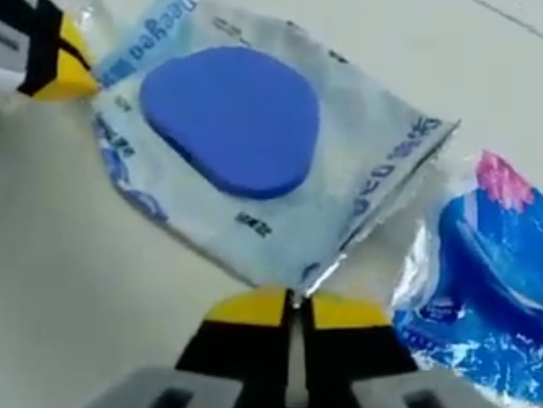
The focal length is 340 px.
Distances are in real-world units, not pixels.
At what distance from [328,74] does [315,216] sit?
0.080 metres

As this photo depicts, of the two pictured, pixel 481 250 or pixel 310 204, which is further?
pixel 310 204

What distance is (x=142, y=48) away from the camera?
0.645ft

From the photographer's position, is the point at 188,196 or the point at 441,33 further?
the point at 441,33

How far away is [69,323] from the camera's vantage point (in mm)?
130

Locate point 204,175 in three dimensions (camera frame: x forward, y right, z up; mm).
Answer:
(151, -30, 12)

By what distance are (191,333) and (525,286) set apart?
0.420ft

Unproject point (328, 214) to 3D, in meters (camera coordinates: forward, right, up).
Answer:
(0.138, 0.023, -0.005)

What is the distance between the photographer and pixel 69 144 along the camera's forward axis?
0.581 ft

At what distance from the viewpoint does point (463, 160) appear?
0.504 ft

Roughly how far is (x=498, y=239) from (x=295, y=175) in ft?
0.305

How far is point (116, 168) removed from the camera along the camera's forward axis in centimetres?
15.7

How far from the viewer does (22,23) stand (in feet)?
0.410

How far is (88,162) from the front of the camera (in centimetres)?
17.0

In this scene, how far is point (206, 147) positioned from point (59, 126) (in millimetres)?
112

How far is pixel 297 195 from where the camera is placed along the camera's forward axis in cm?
14.2

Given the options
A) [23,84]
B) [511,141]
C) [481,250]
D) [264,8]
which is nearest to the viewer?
[481,250]

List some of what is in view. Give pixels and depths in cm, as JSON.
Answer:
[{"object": "blue flowered packet", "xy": [532, 299], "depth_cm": 9.6}]
